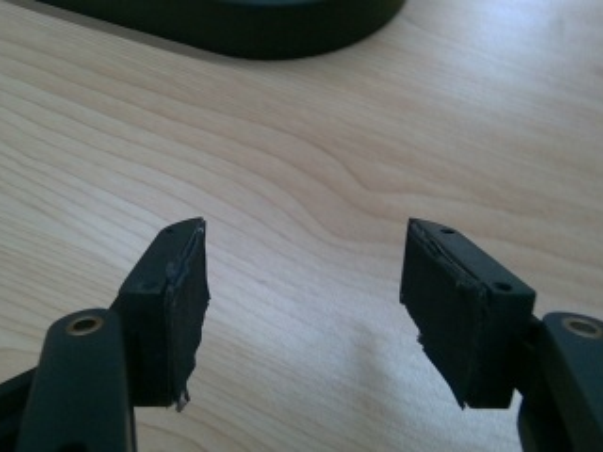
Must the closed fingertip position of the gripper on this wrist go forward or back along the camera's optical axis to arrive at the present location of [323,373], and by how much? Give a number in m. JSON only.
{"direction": "forward", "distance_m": 0.020}

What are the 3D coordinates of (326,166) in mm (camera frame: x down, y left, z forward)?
(-25, -10, 172)

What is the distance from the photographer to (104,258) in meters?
0.150

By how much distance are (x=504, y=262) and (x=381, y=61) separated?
112mm

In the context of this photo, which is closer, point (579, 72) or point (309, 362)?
point (309, 362)

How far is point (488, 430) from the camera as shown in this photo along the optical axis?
0.415 ft

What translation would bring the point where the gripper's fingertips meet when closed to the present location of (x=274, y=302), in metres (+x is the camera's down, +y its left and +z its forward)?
(0.020, 0.010, 0.031)

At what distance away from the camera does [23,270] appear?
148 mm

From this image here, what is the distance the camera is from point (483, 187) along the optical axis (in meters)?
0.168

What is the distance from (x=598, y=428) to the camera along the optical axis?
5.1 centimetres

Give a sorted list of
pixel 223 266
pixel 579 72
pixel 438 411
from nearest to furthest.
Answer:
1. pixel 438 411
2. pixel 223 266
3. pixel 579 72

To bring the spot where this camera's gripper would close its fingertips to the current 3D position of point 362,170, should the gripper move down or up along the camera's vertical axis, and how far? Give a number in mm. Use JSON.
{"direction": "up", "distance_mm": 29}

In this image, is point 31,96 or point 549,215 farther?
point 31,96

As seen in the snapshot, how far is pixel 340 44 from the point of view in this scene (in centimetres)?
20.4

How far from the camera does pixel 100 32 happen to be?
21.4cm

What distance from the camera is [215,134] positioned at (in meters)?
0.180

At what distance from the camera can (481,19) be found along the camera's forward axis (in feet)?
0.714

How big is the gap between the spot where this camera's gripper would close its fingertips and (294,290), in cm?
3.7

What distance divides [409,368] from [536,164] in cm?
10.1

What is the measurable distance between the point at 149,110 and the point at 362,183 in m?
0.104

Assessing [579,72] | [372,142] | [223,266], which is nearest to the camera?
[223,266]

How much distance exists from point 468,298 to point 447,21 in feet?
0.624

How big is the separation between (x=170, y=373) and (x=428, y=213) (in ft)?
0.396

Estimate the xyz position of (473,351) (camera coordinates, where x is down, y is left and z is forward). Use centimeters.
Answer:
(2.2, -3.0, 7.5)

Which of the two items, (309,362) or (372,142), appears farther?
(372,142)

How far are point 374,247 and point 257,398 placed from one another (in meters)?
0.067

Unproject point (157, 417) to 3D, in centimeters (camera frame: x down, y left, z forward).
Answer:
(6.0, 4.5, 12.5)
